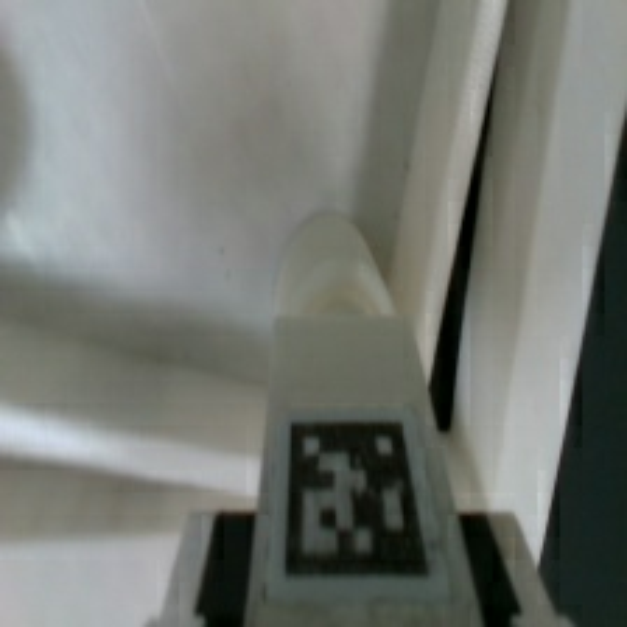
[request] How far is the surface at 376,60 from me, looking through this camera?
[reply] approx. 126 mm
[request] How far is the surface at 32,435 from me, looking through this camera?
[reply] approx. 105 mm
[request] How far is the surface at 527,202 from me, looking through this camera?
[reply] approx. 115 mm
[request] How far is the surface at 449,205 from me, looking through this camera?
[reply] approx. 111 mm
[request] How far is the surface at 200,443 from me, looking through this camera?
[reply] approx. 115 mm
[request] How far is the surface at 544,29 from me, looking through this camera?
[reply] approx. 106 mm
[request] Estimate depth: the surface at 250,48.
[reply] approx. 120 mm
[request] Now find how far the surface at 527,202 is from the surface at 250,48.
[reply] approx. 77 mm
